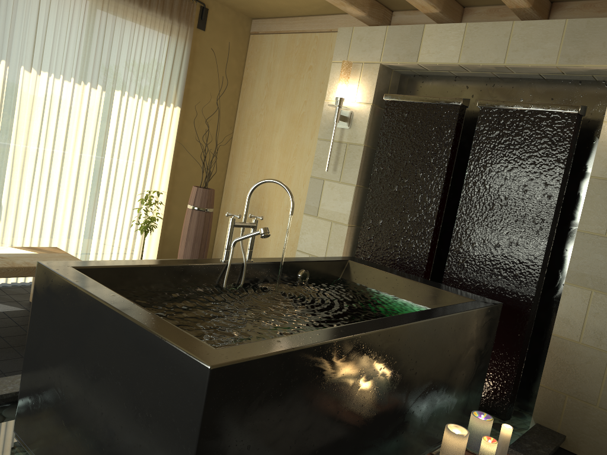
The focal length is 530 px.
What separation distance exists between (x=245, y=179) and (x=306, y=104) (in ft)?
3.31

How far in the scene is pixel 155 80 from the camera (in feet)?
15.0

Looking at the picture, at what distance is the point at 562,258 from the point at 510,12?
170 cm

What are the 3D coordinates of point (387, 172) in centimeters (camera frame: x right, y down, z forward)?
(61, -35, 383)

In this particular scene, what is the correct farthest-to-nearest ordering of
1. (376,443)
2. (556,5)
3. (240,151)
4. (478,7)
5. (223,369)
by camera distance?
(240,151)
(478,7)
(556,5)
(376,443)
(223,369)

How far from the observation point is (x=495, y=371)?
3266mm

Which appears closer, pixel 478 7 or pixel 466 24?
pixel 466 24

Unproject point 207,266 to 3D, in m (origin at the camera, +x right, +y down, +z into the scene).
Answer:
(-0.47, 0.23, 2.56)

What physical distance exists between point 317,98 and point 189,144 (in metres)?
1.31

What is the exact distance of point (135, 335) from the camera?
5.19 feet

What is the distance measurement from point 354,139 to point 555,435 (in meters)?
2.34

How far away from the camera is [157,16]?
4.45m

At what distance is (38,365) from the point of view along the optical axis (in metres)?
1.99

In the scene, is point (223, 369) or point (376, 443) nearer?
point (223, 369)

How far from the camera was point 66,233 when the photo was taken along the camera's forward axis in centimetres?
426

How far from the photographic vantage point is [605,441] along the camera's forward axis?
285 cm

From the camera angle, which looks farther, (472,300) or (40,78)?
(40,78)

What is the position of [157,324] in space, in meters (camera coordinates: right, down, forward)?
(-0.44, 0.32, 1.59)

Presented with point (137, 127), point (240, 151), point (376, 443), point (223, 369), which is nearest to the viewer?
point (223, 369)

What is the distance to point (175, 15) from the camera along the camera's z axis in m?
4.57

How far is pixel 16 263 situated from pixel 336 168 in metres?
2.30

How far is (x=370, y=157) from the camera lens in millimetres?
4045

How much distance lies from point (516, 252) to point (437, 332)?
113 cm
